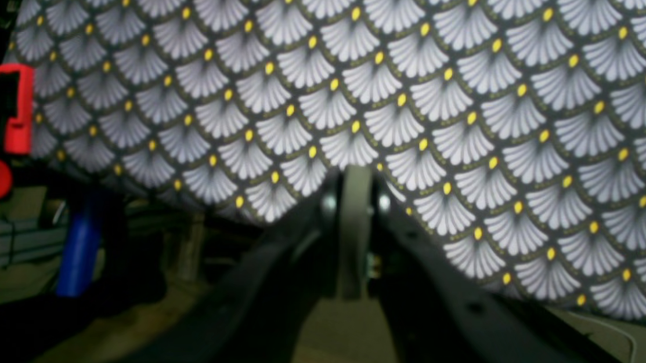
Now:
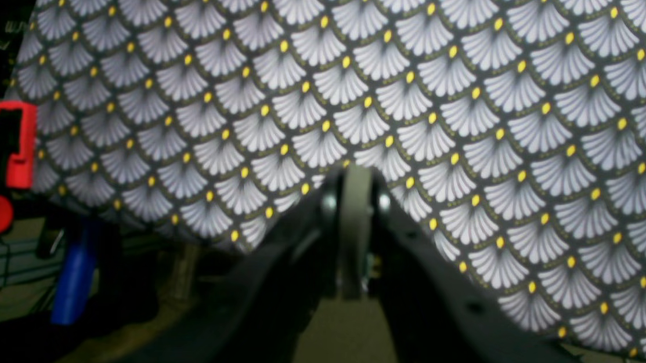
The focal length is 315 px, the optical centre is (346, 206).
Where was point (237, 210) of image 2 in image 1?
[242, 175]
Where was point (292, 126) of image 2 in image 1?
[298, 85]
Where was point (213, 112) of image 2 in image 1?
[215, 70]
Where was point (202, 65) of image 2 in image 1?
[202, 19]
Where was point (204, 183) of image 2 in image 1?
[207, 147]
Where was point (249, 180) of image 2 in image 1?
[253, 143]
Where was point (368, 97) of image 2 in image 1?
[380, 52]
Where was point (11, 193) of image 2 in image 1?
[10, 160]
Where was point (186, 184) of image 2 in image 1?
[188, 148]
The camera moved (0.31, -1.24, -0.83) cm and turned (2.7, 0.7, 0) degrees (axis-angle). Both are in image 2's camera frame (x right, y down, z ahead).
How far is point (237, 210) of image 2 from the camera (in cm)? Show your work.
Same point in image 1: (242, 175)
Lens distortion: small
With the camera's turn undone = (242, 175) rotated by (-2.7, -0.7, 0) degrees = (238, 190)
Parallax in y = 190 - 210 = -20 px
Pixels from centre = 190 - 206 = -16 px
Depth = (focal length · move down - pixels from centre · move ahead) / parallax = (315 · (-1.24) - (-16) · (-0.83)) / (-20) = (-390.6 - 13.28) / (-20) = -403.88 / (-20) = 20.2 cm
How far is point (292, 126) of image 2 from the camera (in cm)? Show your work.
Same point in image 1: (298, 85)
Lens distortion: small
With the camera's turn undone = (298, 85) rotated by (-2.7, -0.7, 0) degrees = (295, 102)
Parallax in y = 102 - 126 = -24 px
Pixels from centre = 102 - 206 = -104 px
Depth = (focal length · move down - pixels from centre · move ahead) / parallax = (315 · (-1.24) - (-104) · (-0.83)) / (-24) = (-390.6 - 86.32) / (-24) = -476.92 / (-24) = 19.9 cm
